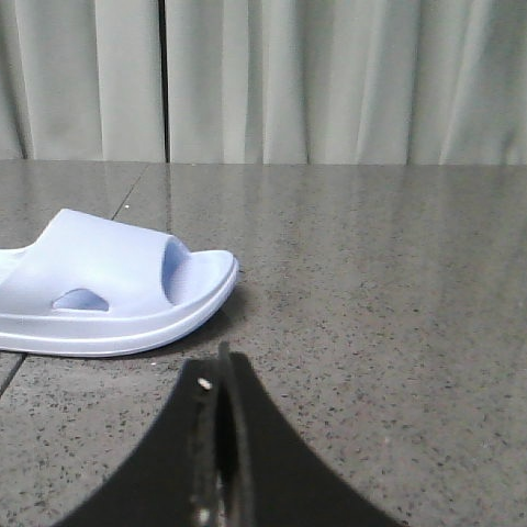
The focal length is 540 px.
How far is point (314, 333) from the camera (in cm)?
32.8
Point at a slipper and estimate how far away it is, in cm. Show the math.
Pixel: (101, 288)
Endpoints: (42, 352), (52, 220)
Size in the image = sqrt((52 - 42)^2 + (352 - 220)^2) = 132 px
Real size ≈ 8.1 cm
Distance from the camera = focal length * real size / size in the image = 540 * 8.1 / 132 = 33.1 cm
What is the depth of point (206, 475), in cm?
7.6
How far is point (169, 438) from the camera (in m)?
0.081
